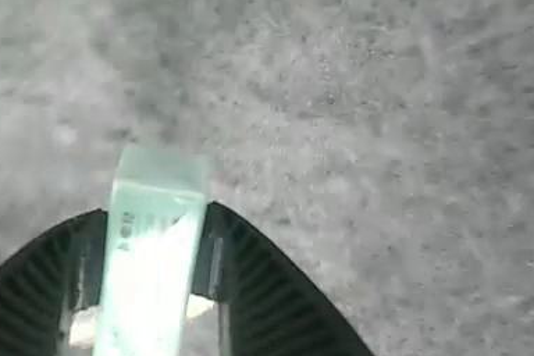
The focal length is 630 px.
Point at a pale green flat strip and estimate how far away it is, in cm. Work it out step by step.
Location: (145, 309)
Endpoints: (101, 292), (187, 308)
Size in pixels = √((187 - 101)² + (308 - 292)²) = 87 px
Physical size ≈ 1.7 cm
Distance from the camera = focal length · physical size / size in pixels = 630 · 1.7 / 87 = 12.3 cm
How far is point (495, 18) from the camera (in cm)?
16.0
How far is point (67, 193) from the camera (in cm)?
18.5
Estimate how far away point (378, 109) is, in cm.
17.2
